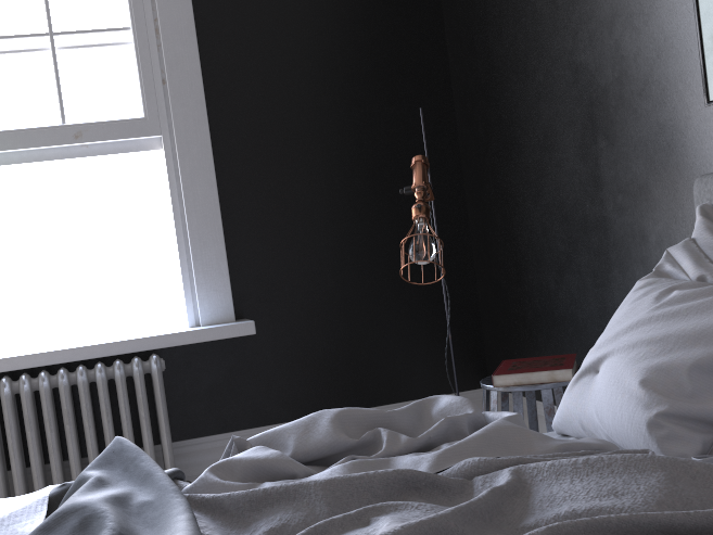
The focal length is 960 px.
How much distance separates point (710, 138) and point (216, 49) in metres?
2.75

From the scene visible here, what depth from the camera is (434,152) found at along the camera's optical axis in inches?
212

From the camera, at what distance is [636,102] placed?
364 cm

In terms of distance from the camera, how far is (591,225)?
408 cm

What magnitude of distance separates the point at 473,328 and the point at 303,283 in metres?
1.01

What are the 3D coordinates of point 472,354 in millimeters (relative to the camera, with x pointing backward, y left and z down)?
(-5419, -654, 490)

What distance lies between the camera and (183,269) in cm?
491

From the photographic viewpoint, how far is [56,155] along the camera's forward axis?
189 inches

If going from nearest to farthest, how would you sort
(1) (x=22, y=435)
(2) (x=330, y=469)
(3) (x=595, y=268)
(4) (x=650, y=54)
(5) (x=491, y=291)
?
1. (2) (x=330, y=469)
2. (4) (x=650, y=54)
3. (3) (x=595, y=268)
4. (1) (x=22, y=435)
5. (5) (x=491, y=291)

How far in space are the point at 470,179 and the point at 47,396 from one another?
8.17 feet

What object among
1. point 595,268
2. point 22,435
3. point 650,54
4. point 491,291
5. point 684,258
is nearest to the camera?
point 684,258

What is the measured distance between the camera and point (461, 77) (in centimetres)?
525

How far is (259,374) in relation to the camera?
511 cm

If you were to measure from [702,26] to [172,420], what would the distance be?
3203 mm

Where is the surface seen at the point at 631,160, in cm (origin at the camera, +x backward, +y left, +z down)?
(-373, -106, -41)

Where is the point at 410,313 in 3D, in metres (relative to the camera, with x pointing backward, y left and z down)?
(-5.33, -0.30, 0.25)

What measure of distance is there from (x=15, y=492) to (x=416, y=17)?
3222 millimetres

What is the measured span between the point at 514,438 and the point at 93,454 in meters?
2.89

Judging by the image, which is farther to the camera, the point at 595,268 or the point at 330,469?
the point at 595,268

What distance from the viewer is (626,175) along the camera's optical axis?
12.4 ft

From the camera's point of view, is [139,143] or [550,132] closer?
[550,132]

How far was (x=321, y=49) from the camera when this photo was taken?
522 centimetres

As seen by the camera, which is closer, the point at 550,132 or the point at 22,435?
the point at 550,132
